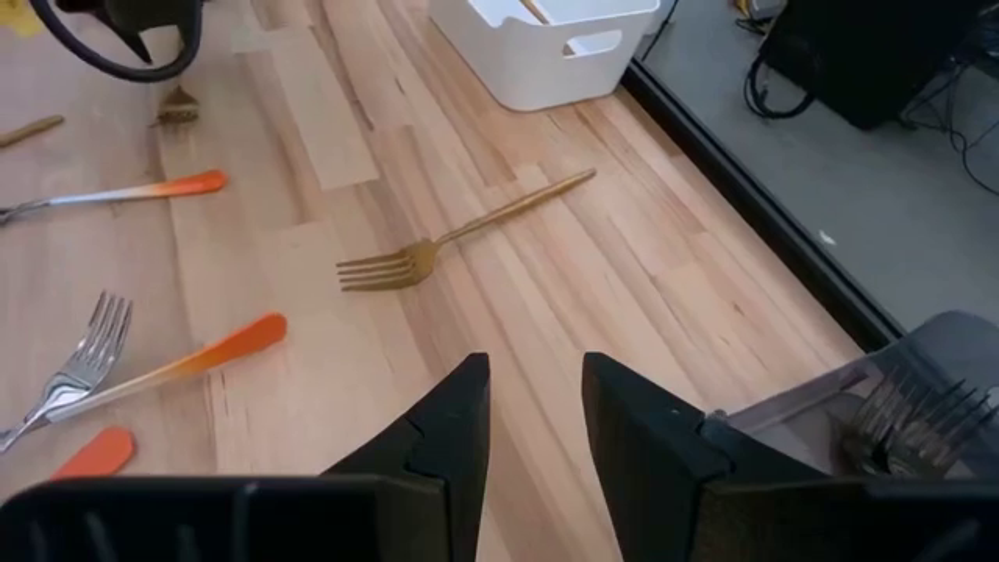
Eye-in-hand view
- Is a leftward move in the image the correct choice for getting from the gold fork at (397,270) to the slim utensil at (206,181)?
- yes
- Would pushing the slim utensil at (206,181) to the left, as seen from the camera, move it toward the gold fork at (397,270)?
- no
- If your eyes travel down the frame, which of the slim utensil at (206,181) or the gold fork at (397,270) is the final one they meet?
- the gold fork
